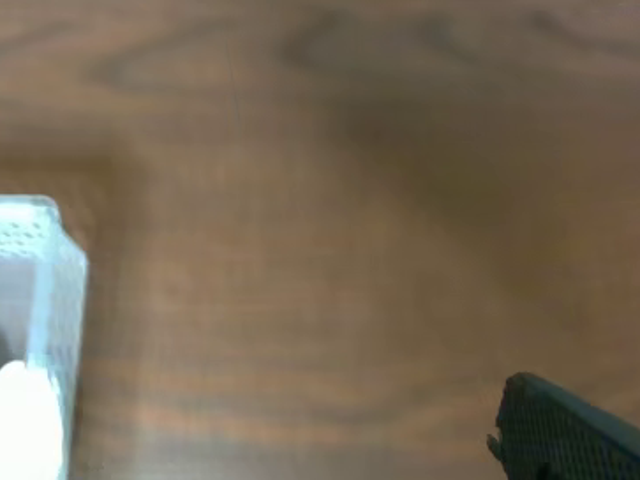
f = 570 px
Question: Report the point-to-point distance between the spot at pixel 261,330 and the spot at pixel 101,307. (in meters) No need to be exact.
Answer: 0.10m

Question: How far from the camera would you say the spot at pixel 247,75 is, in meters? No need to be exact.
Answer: 0.39m

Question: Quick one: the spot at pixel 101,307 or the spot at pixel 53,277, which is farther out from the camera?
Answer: the spot at pixel 101,307

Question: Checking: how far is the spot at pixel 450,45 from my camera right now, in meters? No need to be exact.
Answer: 0.40m

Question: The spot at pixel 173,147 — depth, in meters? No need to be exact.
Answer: 0.37m

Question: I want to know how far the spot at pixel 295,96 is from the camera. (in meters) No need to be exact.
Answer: 0.39m

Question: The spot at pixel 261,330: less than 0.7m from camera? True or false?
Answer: true

